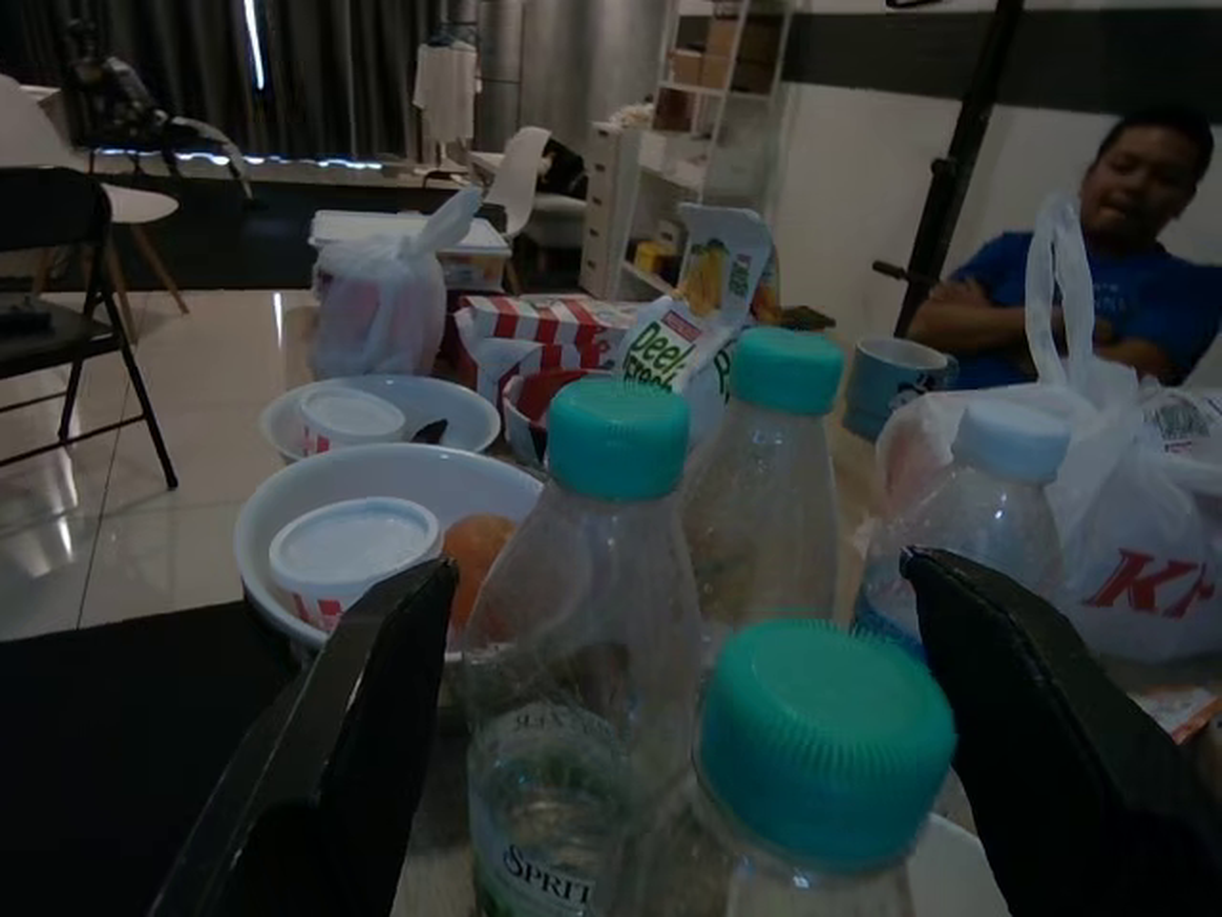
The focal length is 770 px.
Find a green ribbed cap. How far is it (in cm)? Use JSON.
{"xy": [783, 371], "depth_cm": 20.7}
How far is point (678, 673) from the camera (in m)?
0.168
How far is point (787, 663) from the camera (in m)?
0.091
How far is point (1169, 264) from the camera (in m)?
1.122
